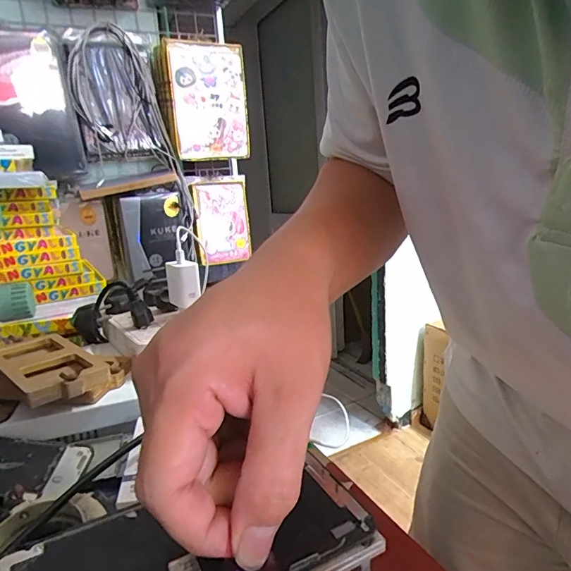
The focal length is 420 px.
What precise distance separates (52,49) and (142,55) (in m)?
0.21

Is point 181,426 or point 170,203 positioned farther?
point 170,203

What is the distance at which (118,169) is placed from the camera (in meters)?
1.09

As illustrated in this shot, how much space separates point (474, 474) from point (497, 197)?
35.0 centimetres

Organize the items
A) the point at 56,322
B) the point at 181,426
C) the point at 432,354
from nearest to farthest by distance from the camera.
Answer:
the point at 181,426, the point at 56,322, the point at 432,354

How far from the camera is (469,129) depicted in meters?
0.23

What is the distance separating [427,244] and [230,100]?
3.034ft

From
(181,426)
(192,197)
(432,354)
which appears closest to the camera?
(181,426)

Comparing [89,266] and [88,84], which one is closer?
[89,266]

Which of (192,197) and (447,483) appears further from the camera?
(192,197)

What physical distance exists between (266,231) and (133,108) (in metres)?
1.85

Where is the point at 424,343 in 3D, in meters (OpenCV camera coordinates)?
(0.559, 0.233, 1.704)

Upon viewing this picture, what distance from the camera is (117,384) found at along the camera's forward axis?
1.510 feet

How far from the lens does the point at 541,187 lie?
0.20m

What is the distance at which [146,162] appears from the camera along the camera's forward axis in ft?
3.78

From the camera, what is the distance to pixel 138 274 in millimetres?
1069

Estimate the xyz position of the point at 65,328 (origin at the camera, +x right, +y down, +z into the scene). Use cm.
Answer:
(-32.7, 6.3, 63.1)

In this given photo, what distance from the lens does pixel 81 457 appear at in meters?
0.38

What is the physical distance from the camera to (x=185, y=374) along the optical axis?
161 mm

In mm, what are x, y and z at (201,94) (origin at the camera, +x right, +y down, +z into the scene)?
(-205, -470, 1044)

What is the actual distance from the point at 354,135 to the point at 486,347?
193 mm

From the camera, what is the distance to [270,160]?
287.5 cm

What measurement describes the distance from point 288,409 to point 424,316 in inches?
65.66
